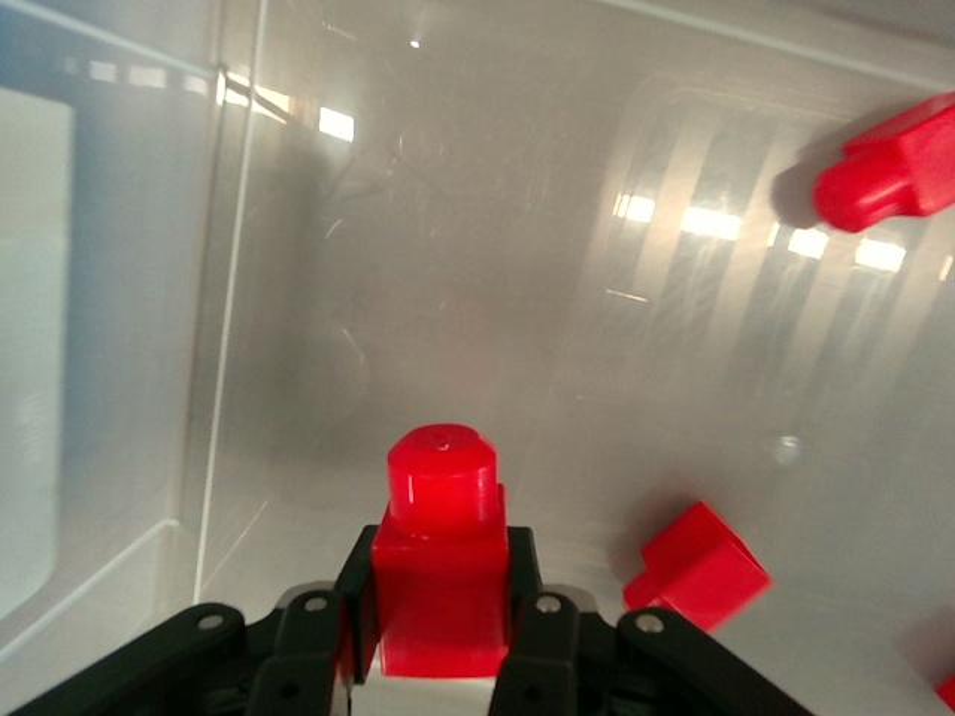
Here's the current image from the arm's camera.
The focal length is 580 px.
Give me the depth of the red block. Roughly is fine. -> Depth: 5 inches.
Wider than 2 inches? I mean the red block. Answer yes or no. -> No.
